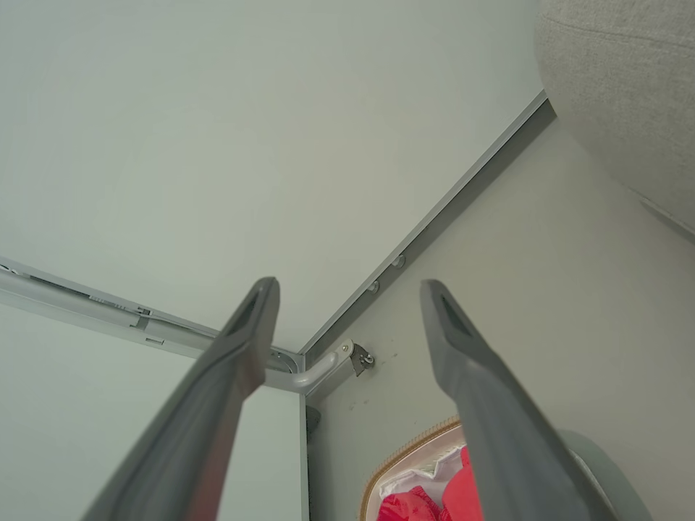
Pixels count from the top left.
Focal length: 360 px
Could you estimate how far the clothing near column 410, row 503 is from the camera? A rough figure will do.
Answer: Roughly 428 millimeters.
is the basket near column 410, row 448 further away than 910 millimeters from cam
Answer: No
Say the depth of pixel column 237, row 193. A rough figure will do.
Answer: Its depth is about 672 millimeters.
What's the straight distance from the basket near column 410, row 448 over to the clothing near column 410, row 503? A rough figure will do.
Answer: Roughly 60 millimeters in a straight line.
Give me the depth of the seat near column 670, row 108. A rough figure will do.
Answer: Estimated at 213 millimeters.
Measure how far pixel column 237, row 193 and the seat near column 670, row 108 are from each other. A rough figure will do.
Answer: They're about 614 millimeters apart.
